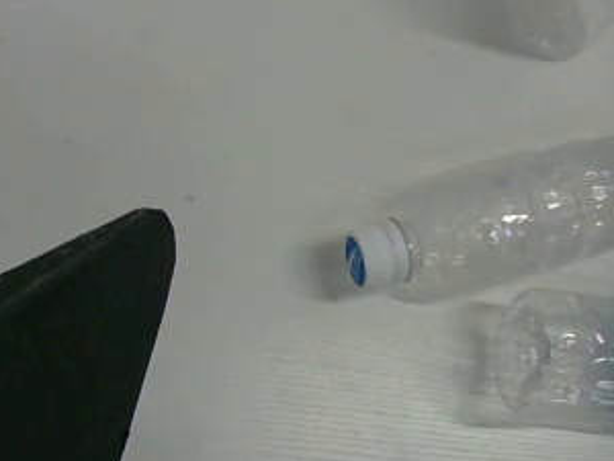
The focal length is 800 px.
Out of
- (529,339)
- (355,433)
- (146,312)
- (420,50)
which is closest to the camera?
(146,312)

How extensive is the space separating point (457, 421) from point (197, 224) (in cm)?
16.1

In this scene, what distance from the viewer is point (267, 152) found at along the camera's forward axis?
0.421m

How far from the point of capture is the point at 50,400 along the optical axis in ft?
0.375

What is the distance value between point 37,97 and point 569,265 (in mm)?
293

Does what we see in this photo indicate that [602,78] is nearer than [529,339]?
No

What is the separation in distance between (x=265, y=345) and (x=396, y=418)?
0.241 ft

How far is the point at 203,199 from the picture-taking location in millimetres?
408

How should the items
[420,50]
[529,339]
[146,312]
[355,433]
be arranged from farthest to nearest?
1. [420,50]
2. [529,339]
3. [355,433]
4. [146,312]

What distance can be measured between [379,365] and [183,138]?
5.89 inches

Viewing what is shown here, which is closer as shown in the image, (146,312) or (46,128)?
(146,312)

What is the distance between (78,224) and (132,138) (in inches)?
1.91

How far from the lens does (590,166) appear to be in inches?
18.24

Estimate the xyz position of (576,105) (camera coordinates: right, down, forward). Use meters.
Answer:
(0.166, -0.077, 0.474)

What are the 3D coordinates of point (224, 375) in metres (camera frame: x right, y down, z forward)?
(-0.036, 0.066, 0.389)

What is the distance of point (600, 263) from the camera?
449mm

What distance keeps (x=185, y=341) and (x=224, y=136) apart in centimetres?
10.3

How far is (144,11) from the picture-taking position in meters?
0.426

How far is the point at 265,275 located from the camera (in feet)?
1.327

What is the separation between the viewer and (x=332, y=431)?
1.288 ft

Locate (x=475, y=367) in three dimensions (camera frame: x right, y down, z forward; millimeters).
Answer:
(88, 71, 416)

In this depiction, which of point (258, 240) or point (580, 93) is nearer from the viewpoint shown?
point (258, 240)

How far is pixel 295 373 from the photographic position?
396mm
